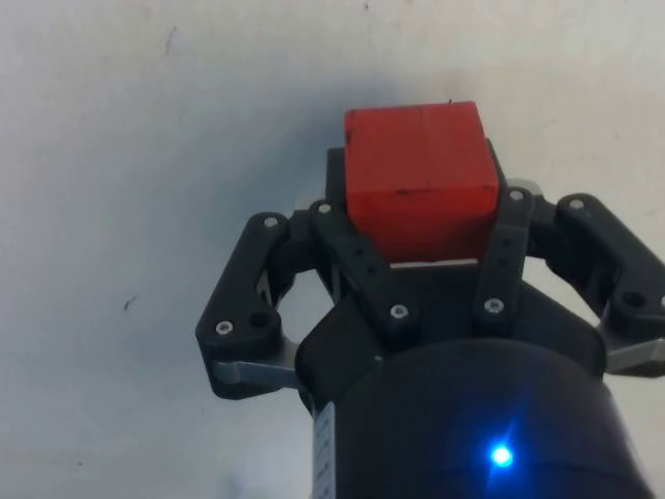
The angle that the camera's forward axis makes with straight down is 45°.
